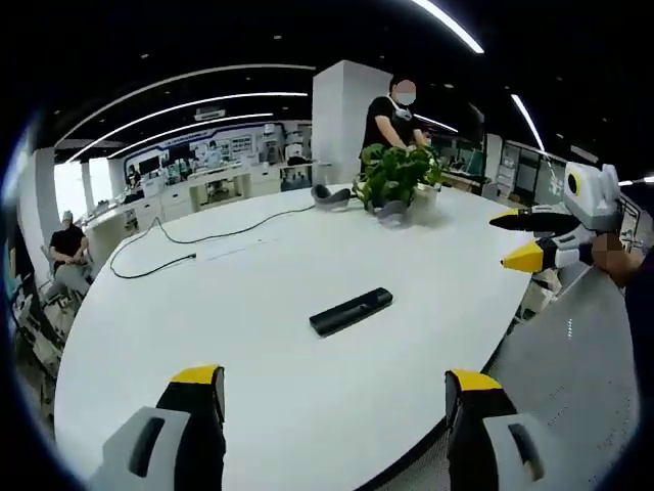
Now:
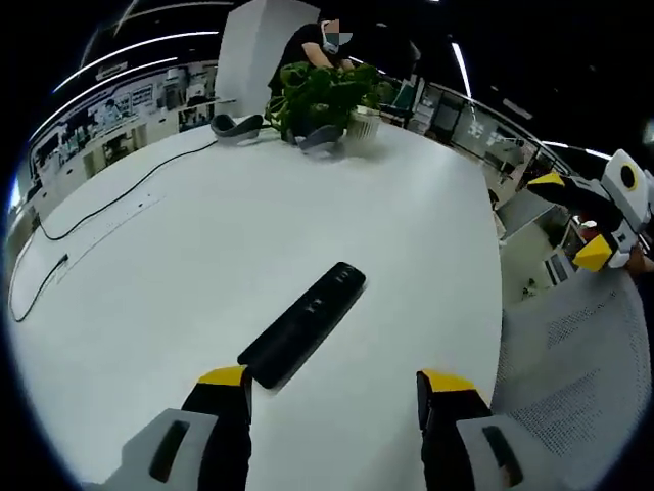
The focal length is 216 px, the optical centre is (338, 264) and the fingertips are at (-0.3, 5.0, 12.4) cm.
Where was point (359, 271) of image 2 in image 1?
[390, 294]
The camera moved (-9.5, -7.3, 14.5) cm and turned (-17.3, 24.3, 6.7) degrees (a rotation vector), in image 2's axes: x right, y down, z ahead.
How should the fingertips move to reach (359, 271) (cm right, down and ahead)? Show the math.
Match in image 1: (390, 294)
Lens distortion: small
Corrected for the turn = (390, 294) rotated by (17.3, -24.3, -6.7) degrees = (296, 227)
Parallax in x = 296 − 359 = -63 px
Pixels from centre = 296 − 338 = -42 px
Depth = (focal length × move right − pixels from centre × move ahead) ÷ parallax = (216 × (-9.5) − (-42) × 14.5) ÷ (-63) = (-2052 − (-609)) ÷ (-63) = -1443 ÷ (-63) = 22.9 cm
Right of the camera = (x − centre x) × depth ÷ focal length = (359 − 338) × 22.9 ÷ 216 = 2.2 cm
Down from the camera = (y − centre y) × depth ÷ focal length = (271 − 264) × 22.9 ÷ 216 = 0.7 cm
From the fingertips = (right, down, depth) − fingertips = (2.2, 0.7, 22.9) − (-0.3, 5.0, 12.4) = (2.5, -4.3, 10.5) cm
Is that point where the fingertips would close? no
